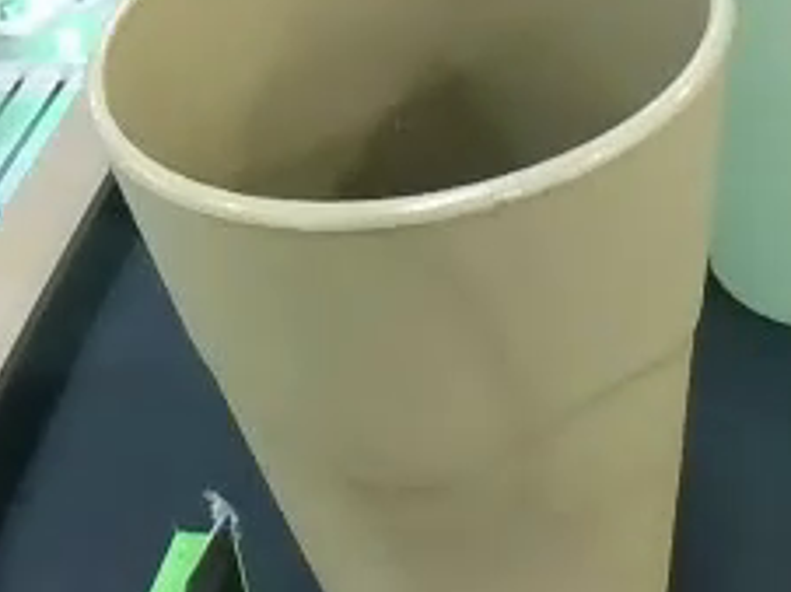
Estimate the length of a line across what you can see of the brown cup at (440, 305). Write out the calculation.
Real size ≈ 7.2 cm
Edges: (161, 274), (690, 334)
Apparent size = sqrt((690 - 161)^2 + (334 - 274)^2) = 532 px
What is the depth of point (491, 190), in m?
0.134
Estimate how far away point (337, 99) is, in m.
0.214
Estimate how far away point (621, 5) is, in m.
0.193
